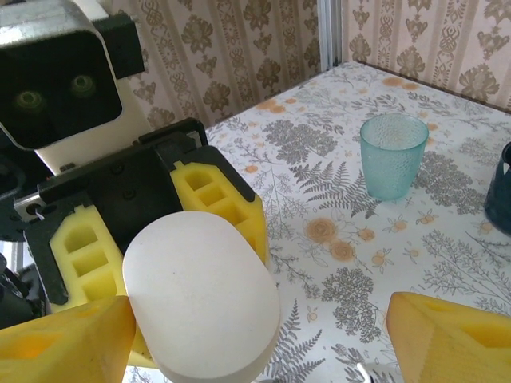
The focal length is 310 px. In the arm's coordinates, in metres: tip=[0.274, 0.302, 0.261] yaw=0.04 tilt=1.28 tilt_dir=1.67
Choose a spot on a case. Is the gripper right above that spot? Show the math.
Case: pixel (200, 296)
Where the gripper would land: (261, 309)
Error right in the image: about -0.016 m
Error up in the image: about 0.001 m
Image right, in the arm's axes = (cos(yaw), sin(yaw)) = (cos(0.04), sin(0.04)) = (0.999, 0.040)
Image up, in the arm's axes = (-sin(yaw), cos(yaw)) = (-0.040, 0.999)
Move = error right * image right + error up * image up = -0.016 * (0.999, 0.040) + 0.001 * (-0.040, 0.999) = (-0.016, 0.000) m
New position = tip + move = (0.274, 0.302) + (-0.016, 0.000) = (0.258, 0.302) m
Length of the move = sqrt((-0.016)^2 + 0.000^2) = 0.016 m
Lined up (within 0.02 m)? 0.016 < 0.02, so yes
